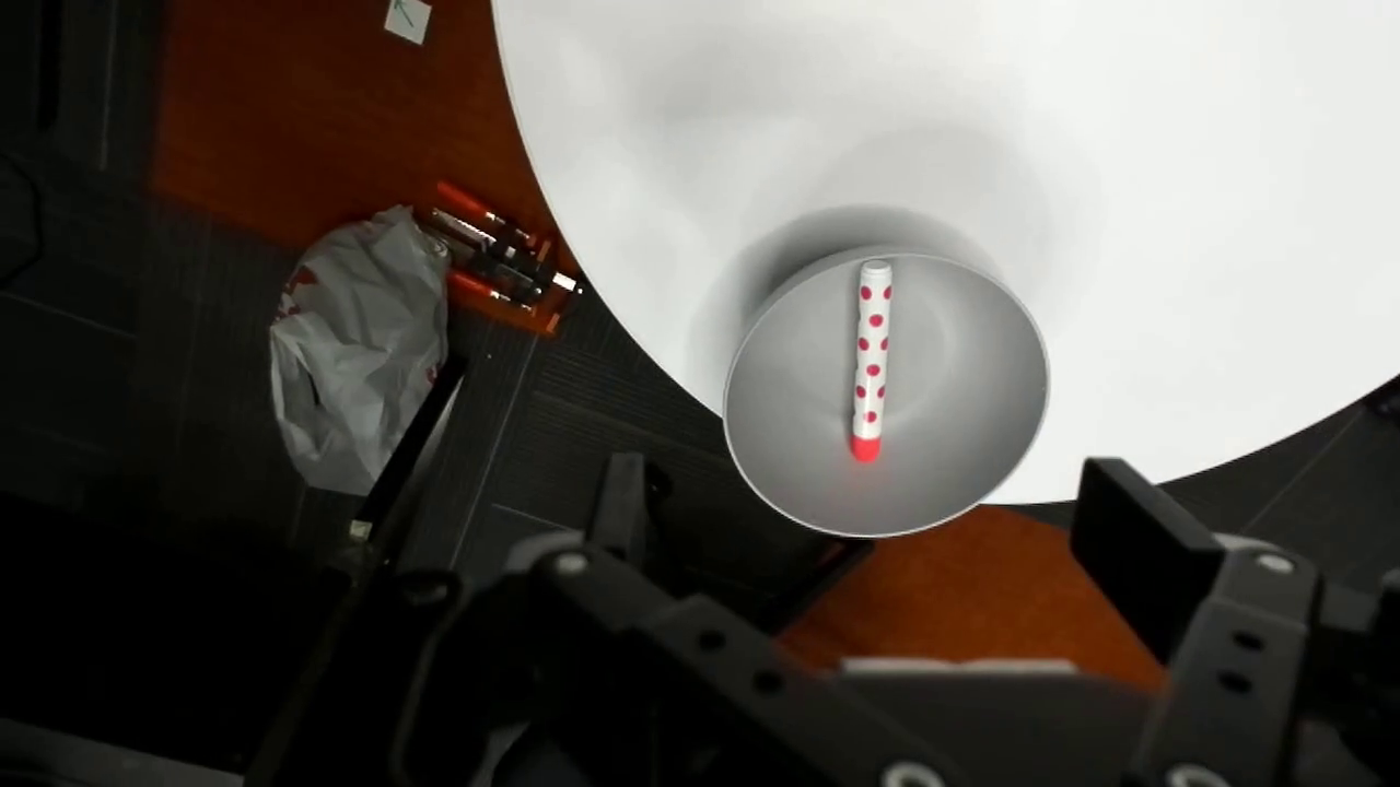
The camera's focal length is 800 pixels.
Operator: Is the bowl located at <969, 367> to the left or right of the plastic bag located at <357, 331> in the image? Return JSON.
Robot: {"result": "right"}
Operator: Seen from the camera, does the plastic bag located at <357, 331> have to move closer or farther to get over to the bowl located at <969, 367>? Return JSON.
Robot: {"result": "closer"}
